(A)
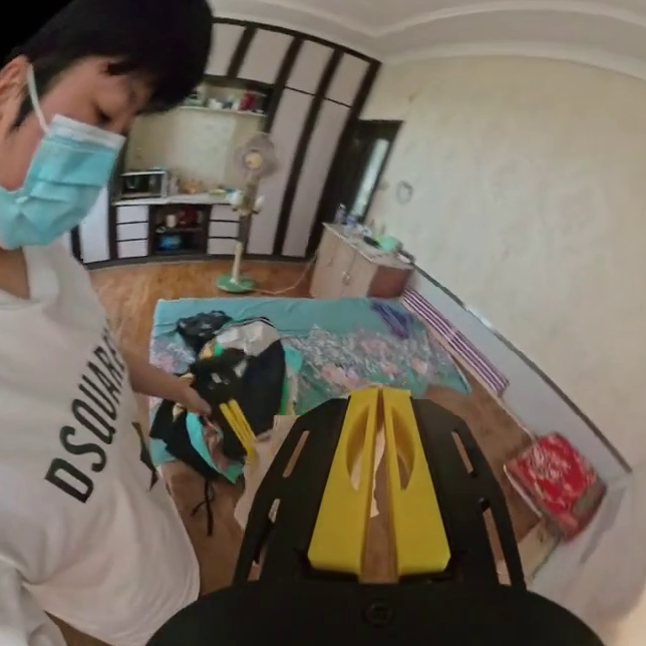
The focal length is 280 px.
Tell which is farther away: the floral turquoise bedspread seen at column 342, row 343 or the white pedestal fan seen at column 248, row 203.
The white pedestal fan
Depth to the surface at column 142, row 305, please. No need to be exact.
3.0 m
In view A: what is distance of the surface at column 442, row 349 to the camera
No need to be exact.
2.3 m
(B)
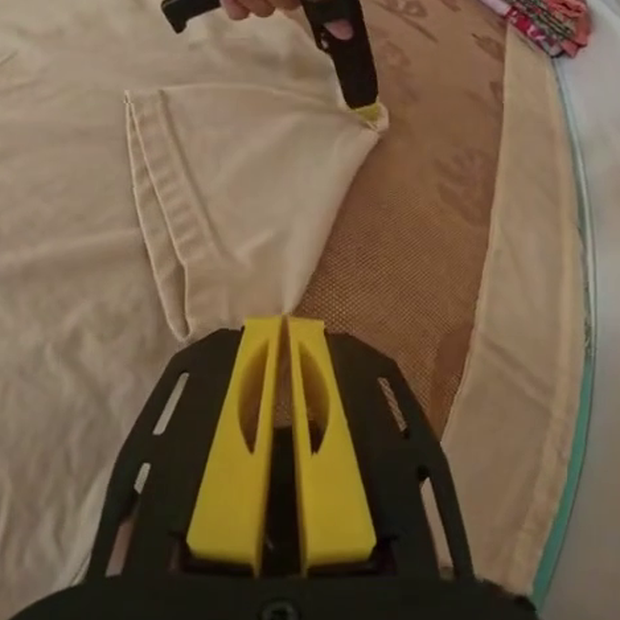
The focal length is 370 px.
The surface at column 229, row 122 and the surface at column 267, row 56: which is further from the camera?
The surface at column 267, row 56
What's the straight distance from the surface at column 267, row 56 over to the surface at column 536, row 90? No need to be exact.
0.6 m
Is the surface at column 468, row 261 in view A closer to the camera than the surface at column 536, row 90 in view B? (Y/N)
N
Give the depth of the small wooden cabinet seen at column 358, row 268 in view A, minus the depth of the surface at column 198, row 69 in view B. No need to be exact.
2.7 m
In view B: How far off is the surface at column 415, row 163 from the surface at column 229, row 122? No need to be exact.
0.2 m
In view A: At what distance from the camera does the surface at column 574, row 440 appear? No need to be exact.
1.3 m
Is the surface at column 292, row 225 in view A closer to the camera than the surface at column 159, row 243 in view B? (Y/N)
N
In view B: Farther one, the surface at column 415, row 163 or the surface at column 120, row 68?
The surface at column 415, row 163
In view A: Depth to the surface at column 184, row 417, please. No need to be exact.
1.0 m
